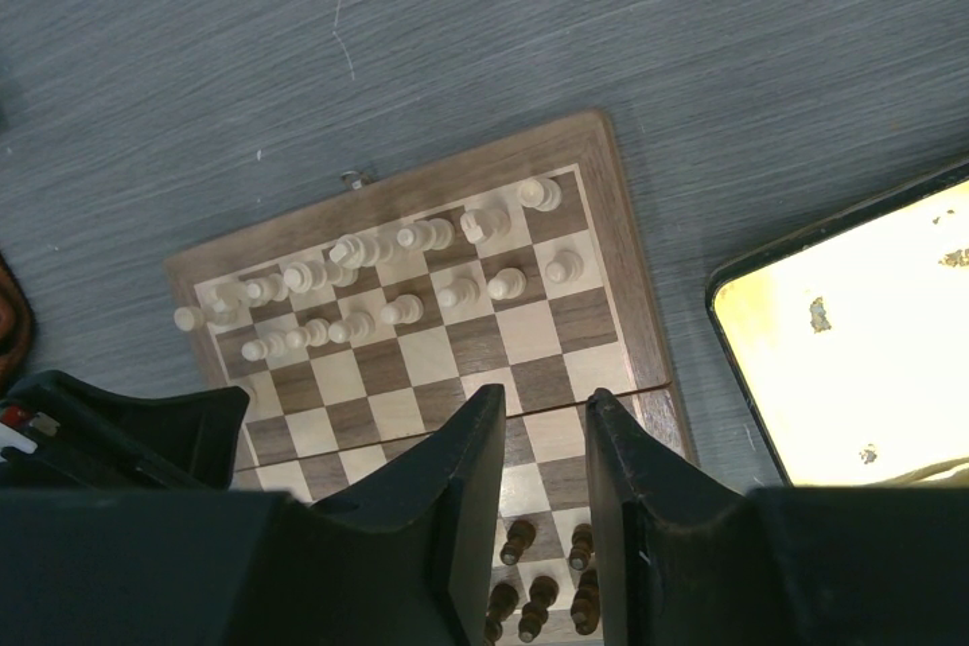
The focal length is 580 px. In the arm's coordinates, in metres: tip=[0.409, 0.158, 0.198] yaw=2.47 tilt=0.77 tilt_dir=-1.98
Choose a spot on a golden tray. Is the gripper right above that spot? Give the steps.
Golden tray: pixel (922, 323)
Where the gripper would land: (620, 324)
Offset right in the image ≈ 0.148 m
Offset up in the image ≈ 0.002 m
Image right, in the arm's axes = (cos(yaw), sin(yaw)) = (cos(2.47), sin(2.47)) = (-0.783, 0.622)
Image up, in the arm's axes = (-sin(yaw), cos(yaw)) = (-0.622, -0.783)
Move = offset right × image right + offset up × image up = 0.148 × (-0.783, 0.622) + 0.002 × (-0.622, -0.783) = (-0.117, 0.090) m
New position = tip + move = (0.409, 0.158) + (-0.117, 0.090) = (0.292, 0.248) m
Distance to move = √((-0.117)² + 0.090²) = 0.148 m
Lined up (within 0.02 m)? 0.148 ≥ 0.02, so no
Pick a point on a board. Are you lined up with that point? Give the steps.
Board: pixel (355, 397)
Where the gripper would land: (620, 324)
Offset right in the image ≈ -0.156 m
Offset up in the image ≈ -0.049 m
Image right, in the arm's axes = (cos(yaw), sin(yaw)) = (cos(2.47), sin(2.47)) = (-0.783, 0.622)
Image up, in the arm's axes = (-sin(yaw), cos(yaw)) = (-0.622, -0.783)
Move = offset right × image right + offset up × image up = -0.156 × (-0.783, 0.622) + (-0.049) × (-0.622, -0.783) = (0.153, -0.059) m
New position = tip + move = (0.409, 0.158) + (0.153, -0.059) = (0.562, 0.099) m
Distance to move = √(0.153² + (-0.059)²) = 0.164 m
Lined up (within 0.02 m)? 0.164 ≥ 0.02, so no
